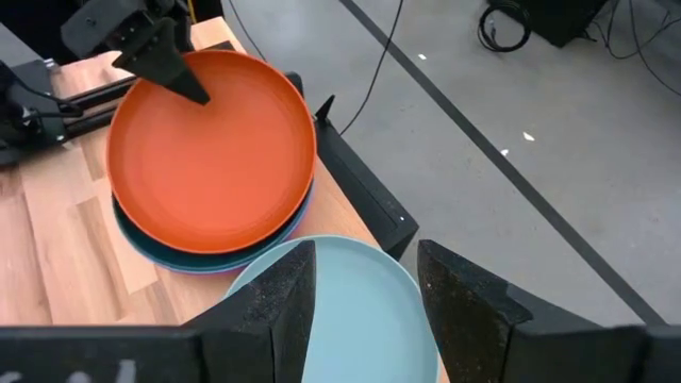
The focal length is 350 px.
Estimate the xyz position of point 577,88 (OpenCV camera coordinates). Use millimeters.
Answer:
(1479, -647, 2105)

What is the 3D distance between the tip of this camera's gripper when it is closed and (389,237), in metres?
0.840

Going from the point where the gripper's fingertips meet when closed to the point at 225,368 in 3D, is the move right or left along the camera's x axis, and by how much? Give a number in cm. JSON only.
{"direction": "left", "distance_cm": 2.4}

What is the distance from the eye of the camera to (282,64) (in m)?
2.067

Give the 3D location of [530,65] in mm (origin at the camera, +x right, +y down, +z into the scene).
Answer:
(1234, -822, 2188)

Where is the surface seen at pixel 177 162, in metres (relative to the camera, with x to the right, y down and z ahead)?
(-0.172, -0.033, 0.366)

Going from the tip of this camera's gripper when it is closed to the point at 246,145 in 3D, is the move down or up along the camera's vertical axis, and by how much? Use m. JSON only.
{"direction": "up", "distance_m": 0.072}

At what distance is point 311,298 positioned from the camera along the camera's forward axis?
9.3 centimetres

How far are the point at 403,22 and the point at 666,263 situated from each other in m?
1.986

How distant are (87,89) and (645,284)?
2.118m

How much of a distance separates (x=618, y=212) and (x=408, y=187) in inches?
41.63

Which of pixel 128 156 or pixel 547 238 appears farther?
pixel 547 238

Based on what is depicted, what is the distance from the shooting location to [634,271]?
153.8 cm

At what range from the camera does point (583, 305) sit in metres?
1.445

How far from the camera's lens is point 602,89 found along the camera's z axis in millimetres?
2111

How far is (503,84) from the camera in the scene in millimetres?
2087

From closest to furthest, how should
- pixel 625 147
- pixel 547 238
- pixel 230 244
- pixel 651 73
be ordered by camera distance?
pixel 230 244, pixel 547 238, pixel 625 147, pixel 651 73

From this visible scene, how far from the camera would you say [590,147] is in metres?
1.881

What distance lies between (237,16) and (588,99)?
7.480 feet

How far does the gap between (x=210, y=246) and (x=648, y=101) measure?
8.977 ft

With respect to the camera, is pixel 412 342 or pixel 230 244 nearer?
pixel 412 342

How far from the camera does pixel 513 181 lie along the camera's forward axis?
5.708 feet

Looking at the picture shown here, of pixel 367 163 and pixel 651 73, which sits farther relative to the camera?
pixel 651 73

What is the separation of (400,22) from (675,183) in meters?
1.831

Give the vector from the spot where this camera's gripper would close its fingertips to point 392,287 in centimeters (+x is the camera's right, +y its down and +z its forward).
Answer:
(3.9, 6.9, 21.1)

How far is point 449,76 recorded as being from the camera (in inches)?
82.65

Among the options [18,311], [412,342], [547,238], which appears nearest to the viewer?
[412,342]
